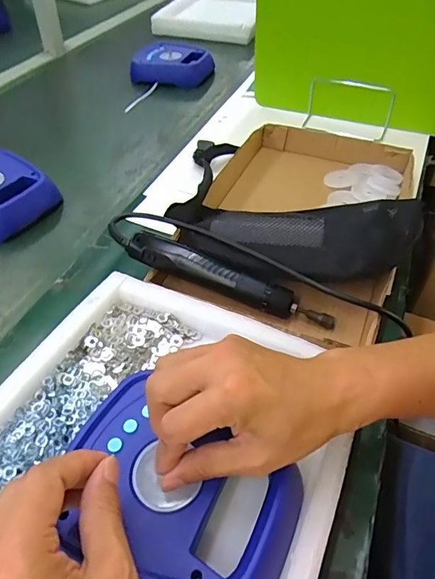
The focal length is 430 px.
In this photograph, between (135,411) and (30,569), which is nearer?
(30,569)

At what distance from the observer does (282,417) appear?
0.906 feet

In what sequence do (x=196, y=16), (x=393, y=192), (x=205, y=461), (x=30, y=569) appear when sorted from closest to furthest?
1. (x=30, y=569)
2. (x=205, y=461)
3. (x=393, y=192)
4. (x=196, y=16)

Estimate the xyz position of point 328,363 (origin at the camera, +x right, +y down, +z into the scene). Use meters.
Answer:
(0.084, 0.056, 0.323)

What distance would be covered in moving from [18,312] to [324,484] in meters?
0.39

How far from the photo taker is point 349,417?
0.30 m

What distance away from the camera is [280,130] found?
71.2cm

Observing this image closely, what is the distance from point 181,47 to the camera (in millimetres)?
980

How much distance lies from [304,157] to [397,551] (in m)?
0.58

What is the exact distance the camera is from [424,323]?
102.2 centimetres

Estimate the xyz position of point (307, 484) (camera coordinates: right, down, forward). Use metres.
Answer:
(0.070, 0.152, 0.332)

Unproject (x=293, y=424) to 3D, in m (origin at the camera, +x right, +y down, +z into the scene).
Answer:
(0.050, 0.089, 0.280)

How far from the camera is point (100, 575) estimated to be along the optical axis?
20.8cm

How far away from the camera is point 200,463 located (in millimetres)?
290

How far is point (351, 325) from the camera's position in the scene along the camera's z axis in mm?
473

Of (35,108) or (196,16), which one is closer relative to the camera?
(35,108)

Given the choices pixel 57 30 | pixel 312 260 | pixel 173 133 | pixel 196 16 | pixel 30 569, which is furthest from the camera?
pixel 196 16

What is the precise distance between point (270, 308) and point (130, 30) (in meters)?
0.96

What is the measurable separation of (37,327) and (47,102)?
823 millimetres

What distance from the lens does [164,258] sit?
0.49 metres

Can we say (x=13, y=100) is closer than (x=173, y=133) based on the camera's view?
No

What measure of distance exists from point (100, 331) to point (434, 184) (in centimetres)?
93.0

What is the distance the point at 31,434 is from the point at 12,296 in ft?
0.70
